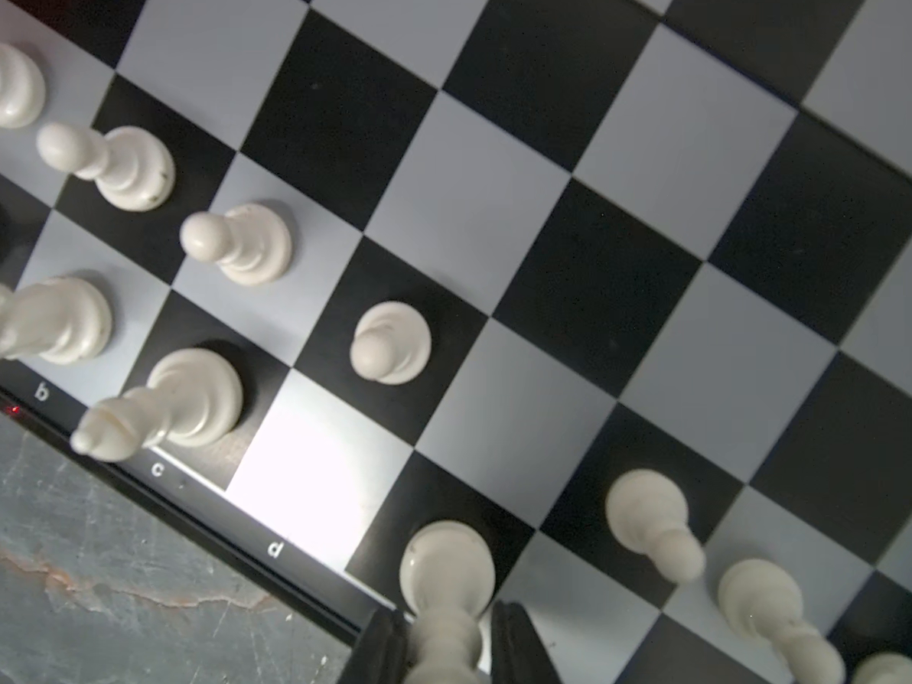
Along where the gripper points, the separation between its tips and the board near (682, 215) is 41 millimetres.
The lateral offset of the board from the gripper fingertips is 49 millimetres right.
Pointing the fingers straight at the pawns calls for a shift of 42 millimetres right and 13 millimetres up.
The fingertips would draw level with the pawns after a forward move of 12 millimetres.
